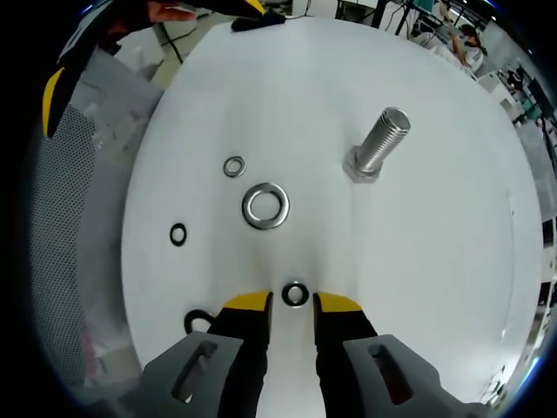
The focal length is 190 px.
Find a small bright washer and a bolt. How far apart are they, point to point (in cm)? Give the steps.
Small bright washer: at (233, 165), depth ~ 14.6 cm
Bolt: at (377, 144), depth ~ 10.1 cm
Offset across the image ~ 10.1 cm
Depth offset = 14.6 - 10.1 = 4.5 cm
Straight-line distance = sqrt(offset across the image**2 + depth offset**2) = sqrt(10.1**2 + 4.5**2) = 11.1 cm
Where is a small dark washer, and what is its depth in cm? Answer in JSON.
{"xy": [295, 293], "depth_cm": 12.3}
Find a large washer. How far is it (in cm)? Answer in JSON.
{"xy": [265, 205], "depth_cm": 13.8}
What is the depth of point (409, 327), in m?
0.112
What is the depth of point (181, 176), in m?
0.145
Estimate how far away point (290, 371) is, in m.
0.108
